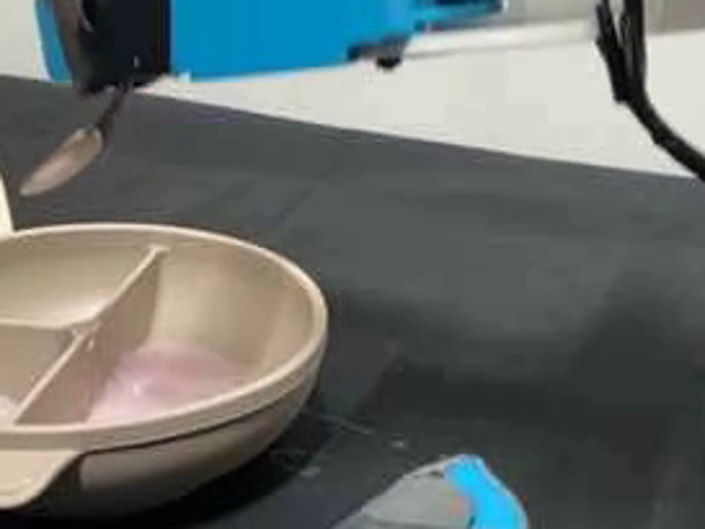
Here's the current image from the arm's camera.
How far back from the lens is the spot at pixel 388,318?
0.501 m
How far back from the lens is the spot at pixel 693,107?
0.651 m
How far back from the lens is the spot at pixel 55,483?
0.330 m
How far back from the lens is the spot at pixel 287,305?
0.436 m
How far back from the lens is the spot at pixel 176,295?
0.470 m
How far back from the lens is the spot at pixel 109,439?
0.330 m
